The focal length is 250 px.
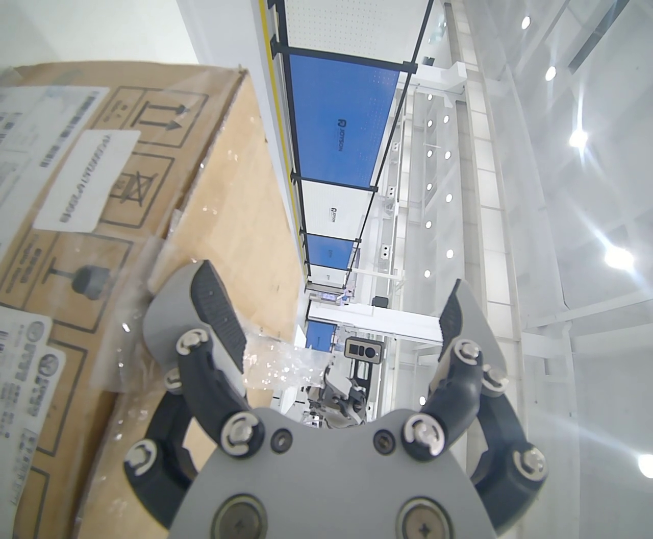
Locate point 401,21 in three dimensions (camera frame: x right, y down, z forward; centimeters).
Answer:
(46.8, -173.2, 158.0)

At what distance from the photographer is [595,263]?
319.4 centimetres

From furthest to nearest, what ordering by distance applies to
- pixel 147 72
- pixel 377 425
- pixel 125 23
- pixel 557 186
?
pixel 557 186 > pixel 125 23 > pixel 147 72 > pixel 377 425

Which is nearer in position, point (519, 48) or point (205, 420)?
point (205, 420)

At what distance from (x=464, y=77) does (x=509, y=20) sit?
156.8 cm

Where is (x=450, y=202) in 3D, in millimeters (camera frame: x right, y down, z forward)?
(2929, -1688, 6073)

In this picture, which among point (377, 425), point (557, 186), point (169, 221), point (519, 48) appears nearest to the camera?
point (377, 425)

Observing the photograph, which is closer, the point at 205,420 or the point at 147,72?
the point at 205,420

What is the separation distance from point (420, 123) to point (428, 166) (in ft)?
4.788

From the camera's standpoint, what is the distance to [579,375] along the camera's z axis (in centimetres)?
325.7

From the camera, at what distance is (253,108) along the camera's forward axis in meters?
0.130

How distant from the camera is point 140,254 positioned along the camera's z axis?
0.082m

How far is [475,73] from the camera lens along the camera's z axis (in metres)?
5.593

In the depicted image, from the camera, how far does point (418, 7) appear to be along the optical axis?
149.0 centimetres

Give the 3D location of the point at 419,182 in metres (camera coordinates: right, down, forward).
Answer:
(2.451, -2.479, 6.895)

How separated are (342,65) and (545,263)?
4.381 m

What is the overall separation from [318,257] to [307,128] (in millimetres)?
2787

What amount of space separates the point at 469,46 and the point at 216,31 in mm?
7462

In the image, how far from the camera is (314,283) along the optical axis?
6.158 meters

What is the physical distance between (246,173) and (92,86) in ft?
0.274

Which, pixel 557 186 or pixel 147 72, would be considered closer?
pixel 147 72

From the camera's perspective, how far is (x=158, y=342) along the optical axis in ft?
0.258

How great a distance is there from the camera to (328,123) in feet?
7.957
